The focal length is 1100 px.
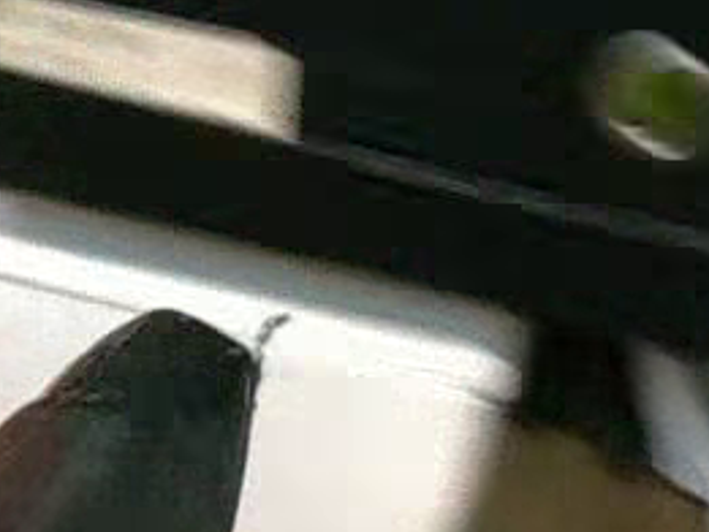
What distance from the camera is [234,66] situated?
0.247 meters

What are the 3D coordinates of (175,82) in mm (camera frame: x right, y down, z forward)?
(-38, -39, 252)

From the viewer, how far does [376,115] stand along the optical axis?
24.4 cm

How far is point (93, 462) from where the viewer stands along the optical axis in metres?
0.072

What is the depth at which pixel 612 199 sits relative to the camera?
0.239m

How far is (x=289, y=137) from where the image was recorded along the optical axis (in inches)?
9.92

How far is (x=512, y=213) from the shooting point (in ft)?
0.810

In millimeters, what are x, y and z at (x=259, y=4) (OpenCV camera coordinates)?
(-19, -54, 239)

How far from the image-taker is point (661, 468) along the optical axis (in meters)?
0.308

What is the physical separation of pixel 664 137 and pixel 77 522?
0.186 meters

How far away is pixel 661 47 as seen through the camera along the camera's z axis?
0.221 m

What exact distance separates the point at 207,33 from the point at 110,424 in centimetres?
17.9

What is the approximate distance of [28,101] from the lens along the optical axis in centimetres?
26.4

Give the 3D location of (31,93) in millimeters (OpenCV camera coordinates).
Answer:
(-70, -38, 262)
